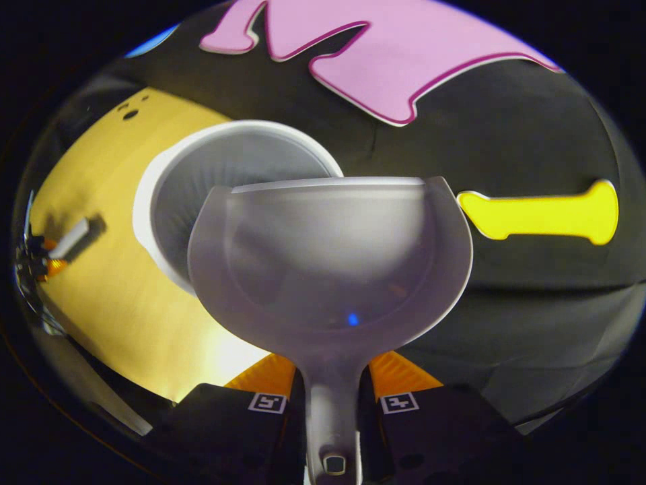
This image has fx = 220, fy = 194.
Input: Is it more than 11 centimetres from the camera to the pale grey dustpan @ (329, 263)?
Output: Yes.
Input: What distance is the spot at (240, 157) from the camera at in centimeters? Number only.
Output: 24.9
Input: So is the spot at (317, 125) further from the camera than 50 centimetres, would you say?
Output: No.
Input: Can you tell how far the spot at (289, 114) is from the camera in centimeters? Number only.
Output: 29.8
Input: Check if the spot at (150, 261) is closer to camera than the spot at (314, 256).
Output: No.
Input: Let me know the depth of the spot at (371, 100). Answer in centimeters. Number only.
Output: 20.0
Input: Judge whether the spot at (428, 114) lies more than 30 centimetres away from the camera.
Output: No.
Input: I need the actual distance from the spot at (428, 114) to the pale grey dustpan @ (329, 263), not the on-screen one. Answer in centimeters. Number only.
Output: 21.6
